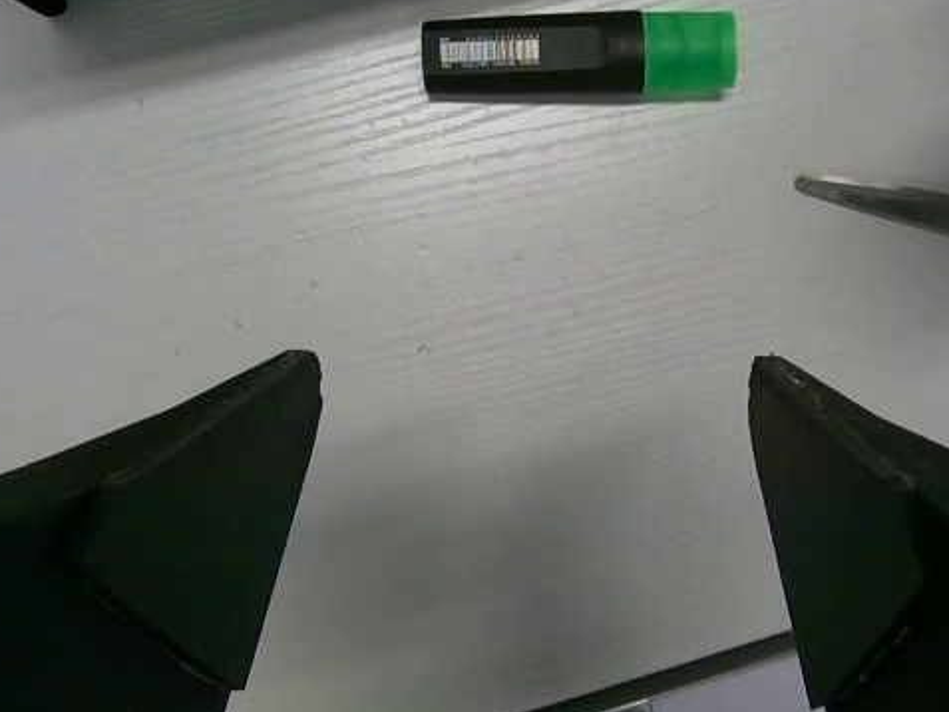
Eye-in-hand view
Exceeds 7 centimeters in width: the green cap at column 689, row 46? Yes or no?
no
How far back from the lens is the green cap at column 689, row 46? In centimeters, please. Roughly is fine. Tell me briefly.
Along the camera's viewing axis, the green cap at column 689, row 46 is 26 centimeters out.
